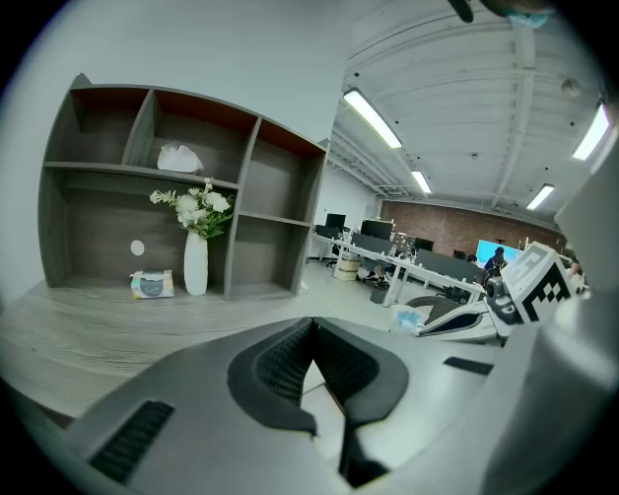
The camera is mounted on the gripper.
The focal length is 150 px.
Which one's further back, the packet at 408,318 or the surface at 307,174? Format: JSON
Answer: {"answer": "surface at 307,174"}
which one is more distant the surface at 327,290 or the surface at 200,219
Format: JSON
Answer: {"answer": "surface at 327,290"}
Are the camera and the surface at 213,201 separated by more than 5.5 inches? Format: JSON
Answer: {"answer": true}
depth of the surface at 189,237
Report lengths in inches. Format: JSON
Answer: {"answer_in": 13.6}
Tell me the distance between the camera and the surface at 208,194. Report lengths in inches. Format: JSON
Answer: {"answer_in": 12.6}
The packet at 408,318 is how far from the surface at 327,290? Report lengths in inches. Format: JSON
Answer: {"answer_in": 90.4}
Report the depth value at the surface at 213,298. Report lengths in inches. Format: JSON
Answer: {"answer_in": 15.6}
